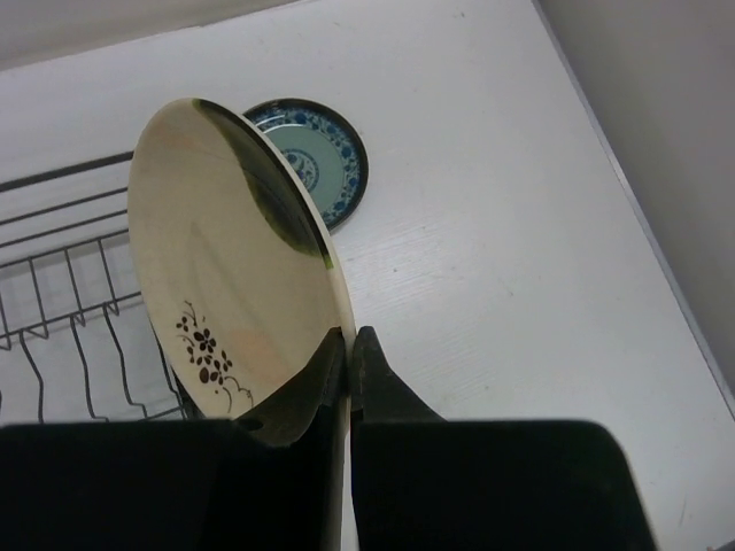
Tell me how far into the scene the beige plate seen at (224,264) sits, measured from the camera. 20 centimeters or so.
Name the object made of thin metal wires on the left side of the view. A dish rack
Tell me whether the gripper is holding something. Yes, the gripper is holding something.
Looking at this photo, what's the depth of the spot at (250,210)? Depth: 18 centimeters.
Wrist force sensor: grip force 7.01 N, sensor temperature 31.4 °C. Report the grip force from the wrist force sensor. The grip force is 7.01 N.
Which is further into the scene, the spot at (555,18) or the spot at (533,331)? I think the spot at (555,18).
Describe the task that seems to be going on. A gripper seems to be moving a plate into or out of a dish rack.
